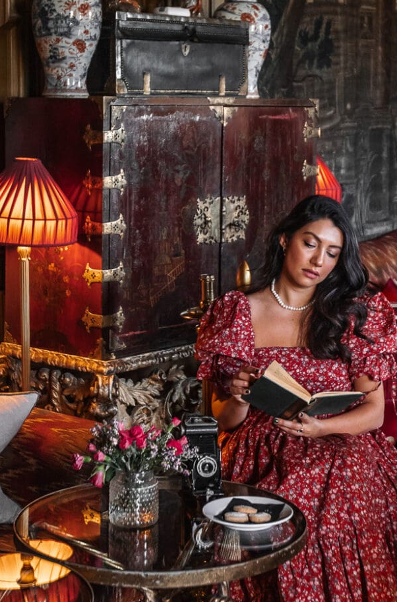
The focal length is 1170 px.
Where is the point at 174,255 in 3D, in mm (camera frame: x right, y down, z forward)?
(-98, -189, 4851)

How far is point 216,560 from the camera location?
109 inches

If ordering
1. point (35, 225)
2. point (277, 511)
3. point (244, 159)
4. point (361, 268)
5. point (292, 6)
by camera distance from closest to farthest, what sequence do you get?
point (277, 511), point (361, 268), point (35, 225), point (244, 159), point (292, 6)

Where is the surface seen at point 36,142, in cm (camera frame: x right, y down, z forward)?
(-65, -64, 472)

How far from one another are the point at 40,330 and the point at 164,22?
53.4 inches

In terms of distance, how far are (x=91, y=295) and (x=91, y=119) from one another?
68 cm

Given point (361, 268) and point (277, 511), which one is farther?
point (361, 268)

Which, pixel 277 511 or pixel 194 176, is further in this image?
pixel 194 176

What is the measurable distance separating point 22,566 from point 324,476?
93 cm

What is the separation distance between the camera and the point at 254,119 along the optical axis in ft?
17.2

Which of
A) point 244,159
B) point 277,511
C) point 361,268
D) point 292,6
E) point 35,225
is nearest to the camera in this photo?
point 277,511

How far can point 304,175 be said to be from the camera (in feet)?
18.4

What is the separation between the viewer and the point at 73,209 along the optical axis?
4.49 meters

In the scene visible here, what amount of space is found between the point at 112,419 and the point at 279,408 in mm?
476

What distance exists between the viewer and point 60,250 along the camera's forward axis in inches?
185

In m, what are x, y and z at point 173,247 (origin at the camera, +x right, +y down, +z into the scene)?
(-0.10, -0.22, 4.85)

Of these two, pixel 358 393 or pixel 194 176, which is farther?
pixel 194 176

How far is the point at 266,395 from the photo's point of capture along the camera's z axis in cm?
324

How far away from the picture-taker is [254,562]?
274cm

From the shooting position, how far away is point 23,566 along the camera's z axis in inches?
112

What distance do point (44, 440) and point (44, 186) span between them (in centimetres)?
92

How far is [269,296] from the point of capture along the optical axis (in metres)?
3.65

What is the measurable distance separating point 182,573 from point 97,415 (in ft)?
6.58
